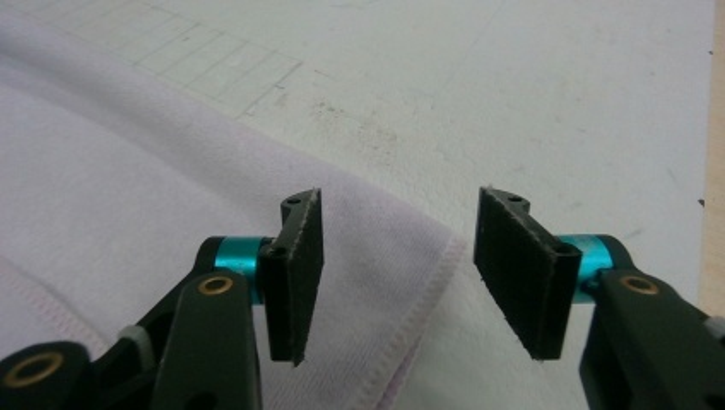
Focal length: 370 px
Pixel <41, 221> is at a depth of 14.2 cm.
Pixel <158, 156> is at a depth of 16.2 cm.
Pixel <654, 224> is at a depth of 14.5 cm.
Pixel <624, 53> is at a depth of 21.4 cm.
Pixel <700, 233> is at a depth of 14.3 cm.
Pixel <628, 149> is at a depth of 16.9 cm.
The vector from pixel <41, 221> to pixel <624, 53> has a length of 30.1 cm.
